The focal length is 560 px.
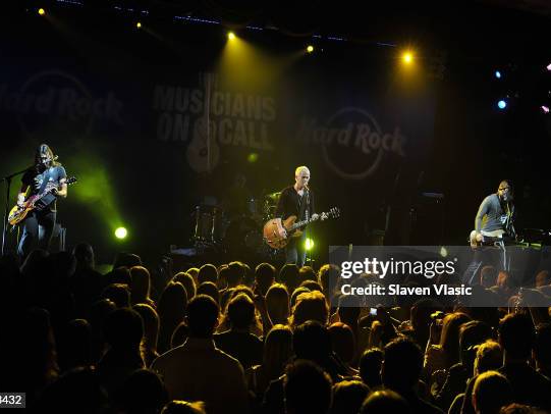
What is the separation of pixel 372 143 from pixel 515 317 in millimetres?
11967

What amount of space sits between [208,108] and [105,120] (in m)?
2.47

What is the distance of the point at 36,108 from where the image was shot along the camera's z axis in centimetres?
1279

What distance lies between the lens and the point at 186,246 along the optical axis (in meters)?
13.7

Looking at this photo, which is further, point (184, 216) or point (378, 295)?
point (184, 216)

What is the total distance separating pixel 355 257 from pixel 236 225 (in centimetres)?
322

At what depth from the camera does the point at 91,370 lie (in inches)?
83.6

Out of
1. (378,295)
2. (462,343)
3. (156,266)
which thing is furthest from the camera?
(156,266)

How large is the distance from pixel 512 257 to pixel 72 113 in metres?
10.3

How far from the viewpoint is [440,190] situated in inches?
615

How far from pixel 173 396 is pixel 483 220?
35.0ft

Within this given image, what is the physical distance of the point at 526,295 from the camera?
6.22 metres

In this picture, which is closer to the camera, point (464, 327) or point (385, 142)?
point (464, 327)

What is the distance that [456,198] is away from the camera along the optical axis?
15.5 m

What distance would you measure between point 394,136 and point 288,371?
13.4 metres

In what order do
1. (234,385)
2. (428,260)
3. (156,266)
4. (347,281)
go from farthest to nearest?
(428,260)
(156,266)
(347,281)
(234,385)

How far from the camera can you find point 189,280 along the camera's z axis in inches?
224

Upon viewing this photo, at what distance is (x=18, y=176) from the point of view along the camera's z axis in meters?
13.0

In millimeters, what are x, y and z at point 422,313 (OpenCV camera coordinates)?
(1271, 922, 4877)

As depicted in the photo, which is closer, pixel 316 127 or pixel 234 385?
pixel 234 385

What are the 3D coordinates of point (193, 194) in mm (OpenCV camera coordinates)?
(-2044, -316, 13913)

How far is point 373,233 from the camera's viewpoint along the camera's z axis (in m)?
14.7

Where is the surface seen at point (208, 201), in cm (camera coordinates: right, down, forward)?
(-157, -13, 1313)
